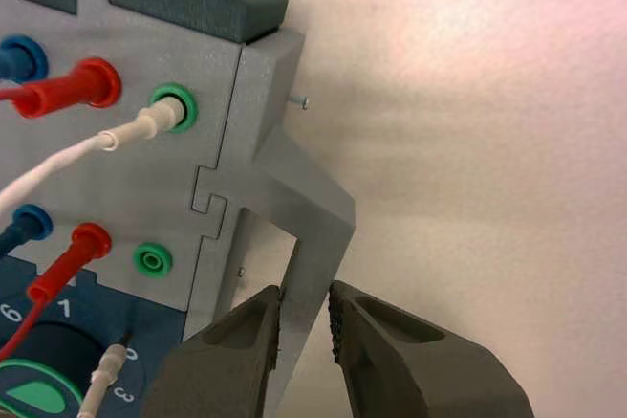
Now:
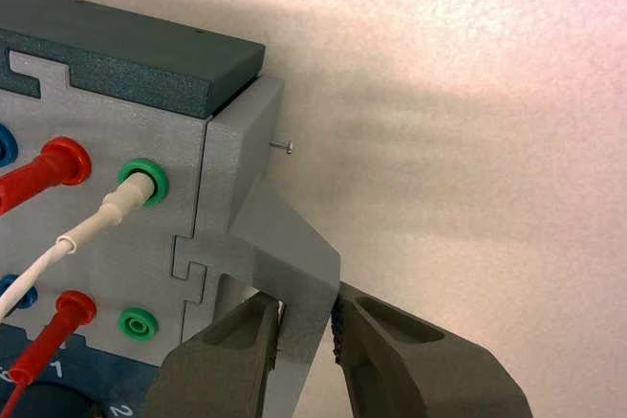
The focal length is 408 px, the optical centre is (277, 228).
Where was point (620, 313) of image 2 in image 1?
[624, 191]
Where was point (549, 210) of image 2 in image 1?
[532, 75]
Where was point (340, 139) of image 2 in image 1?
[303, 18]
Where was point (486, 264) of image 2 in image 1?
[472, 148]
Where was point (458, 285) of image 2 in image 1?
[445, 177]
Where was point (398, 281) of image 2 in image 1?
[381, 179]
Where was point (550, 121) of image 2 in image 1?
out of view
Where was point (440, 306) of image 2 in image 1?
[428, 204]
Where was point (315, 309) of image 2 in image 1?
moved
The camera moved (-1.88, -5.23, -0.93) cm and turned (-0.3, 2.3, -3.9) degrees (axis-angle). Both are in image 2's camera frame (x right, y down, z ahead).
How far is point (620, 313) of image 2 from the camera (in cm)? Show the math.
Same point in image 1: (624, 191)
Lens distortion: small
Corrected for the turn = (624, 191) rotated by (0.3, -2.3, 3.9) degrees = (599, 212)
Disparity in y = 212 − 313 = -101 px
Pixels from centre = 212 − 228 = -16 px
Depth = (focal length × move down − pixels from centre × move ahead) ÷ disparity = (408 × (-5.23) − (-16) × (-0.93)) ÷ (-101) = (-2133.84 − 14.88) ÷ (-101) = -2148.72 ÷ (-101) = 21.3 cm
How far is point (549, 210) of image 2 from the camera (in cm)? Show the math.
Same point in image 1: (532, 75)
Lens distortion: small
Corrected for the turn = (532, 75) rotated by (0.3, -2.3, 3.9) degrees = (520, 93)
Disparity in y = 93 − 210 = -117 px
Pixels from centre = 93 − 228 = -135 px
Depth = (focal length × move down − pixels from centre × move ahead) ÷ disparity = (408 × (-5.23) − (-135) × (-0.93)) ÷ (-117) = (-2133.84 − 125.55) ÷ (-117) = -2259.39 ÷ (-117) = 19.3 cm
